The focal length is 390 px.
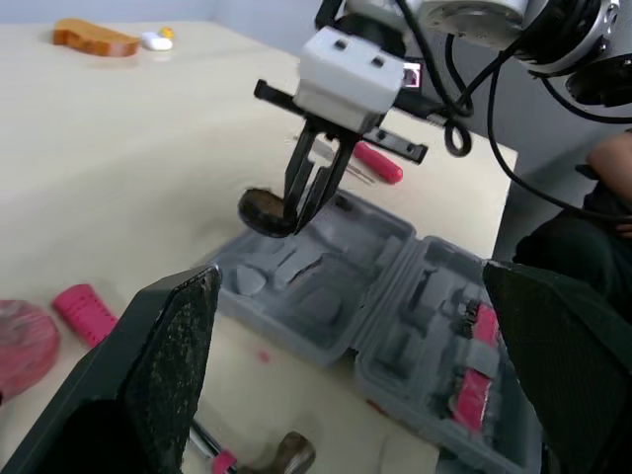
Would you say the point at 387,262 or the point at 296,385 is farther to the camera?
the point at 387,262

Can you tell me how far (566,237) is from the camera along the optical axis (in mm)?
831

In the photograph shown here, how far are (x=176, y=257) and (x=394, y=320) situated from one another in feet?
0.541

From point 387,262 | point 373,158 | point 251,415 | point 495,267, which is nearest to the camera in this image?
point 495,267

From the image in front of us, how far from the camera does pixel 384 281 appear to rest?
12.10 inches

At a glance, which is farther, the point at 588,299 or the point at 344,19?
the point at 344,19

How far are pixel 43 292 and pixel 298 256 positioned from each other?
0.169 m

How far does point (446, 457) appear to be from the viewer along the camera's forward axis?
0.729 ft

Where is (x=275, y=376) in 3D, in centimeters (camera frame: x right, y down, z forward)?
(-2.8, 8.3, 23.1)

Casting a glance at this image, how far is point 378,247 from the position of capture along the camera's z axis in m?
0.354

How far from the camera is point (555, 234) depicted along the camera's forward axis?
0.833 m

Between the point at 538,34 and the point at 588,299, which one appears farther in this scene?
the point at 538,34

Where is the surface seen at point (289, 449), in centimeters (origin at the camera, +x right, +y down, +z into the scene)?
(-1.6, 10.7, 19.4)

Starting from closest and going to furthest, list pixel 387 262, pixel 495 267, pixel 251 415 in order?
1. pixel 495 267
2. pixel 251 415
3. pixel 387 262

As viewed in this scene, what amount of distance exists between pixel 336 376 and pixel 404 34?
214mm

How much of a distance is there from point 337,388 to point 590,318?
0.628 feet

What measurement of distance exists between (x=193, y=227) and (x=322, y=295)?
0.120 m

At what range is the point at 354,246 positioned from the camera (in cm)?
34.6

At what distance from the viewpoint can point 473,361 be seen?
262mm

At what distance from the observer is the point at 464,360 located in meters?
0.264

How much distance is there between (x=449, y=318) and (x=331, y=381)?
0.117m

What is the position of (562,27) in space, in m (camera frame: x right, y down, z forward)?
(0.155, -0.136, 0.250)

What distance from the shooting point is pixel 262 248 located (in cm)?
30.2
